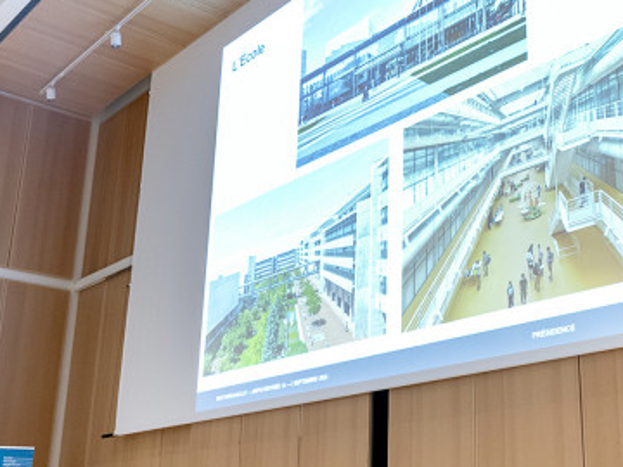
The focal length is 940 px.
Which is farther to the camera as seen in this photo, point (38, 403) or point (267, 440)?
point (38, 403)

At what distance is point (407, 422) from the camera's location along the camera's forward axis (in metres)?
5.71

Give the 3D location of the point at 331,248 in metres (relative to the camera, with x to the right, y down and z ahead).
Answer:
(0.13, 0.09, 6.12)

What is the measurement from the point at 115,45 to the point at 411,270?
4.43m

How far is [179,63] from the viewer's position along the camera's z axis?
28.9 ft

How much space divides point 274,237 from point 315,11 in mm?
1680

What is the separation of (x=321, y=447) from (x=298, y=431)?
281 millimetres

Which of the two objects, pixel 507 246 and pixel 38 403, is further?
pixel 38 403

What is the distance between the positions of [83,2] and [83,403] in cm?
382

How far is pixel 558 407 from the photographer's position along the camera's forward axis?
4.85m

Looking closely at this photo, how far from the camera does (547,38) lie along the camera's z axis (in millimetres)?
4972

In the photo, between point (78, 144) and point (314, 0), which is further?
point (78, 144)

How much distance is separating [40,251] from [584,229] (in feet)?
22.7

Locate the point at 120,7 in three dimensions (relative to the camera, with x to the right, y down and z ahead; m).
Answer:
(-1.68, -2.01, 8.60)

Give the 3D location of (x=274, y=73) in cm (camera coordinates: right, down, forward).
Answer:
(-27, -121, 721)

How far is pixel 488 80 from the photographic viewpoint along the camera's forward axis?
5.29 m

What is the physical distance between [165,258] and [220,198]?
3.02ft

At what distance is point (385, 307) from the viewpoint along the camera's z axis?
5.57 metres

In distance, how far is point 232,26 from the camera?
8060mm

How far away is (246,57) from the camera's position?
25.1 feet

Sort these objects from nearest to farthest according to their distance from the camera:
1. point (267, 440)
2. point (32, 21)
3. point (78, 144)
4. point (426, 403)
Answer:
point (426, 403) < point (267, 440) < point (32, 21) < point (78, 144)

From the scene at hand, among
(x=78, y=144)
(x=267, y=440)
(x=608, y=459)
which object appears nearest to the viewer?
(x=608, y=459)

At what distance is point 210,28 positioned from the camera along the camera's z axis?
8.58 metres
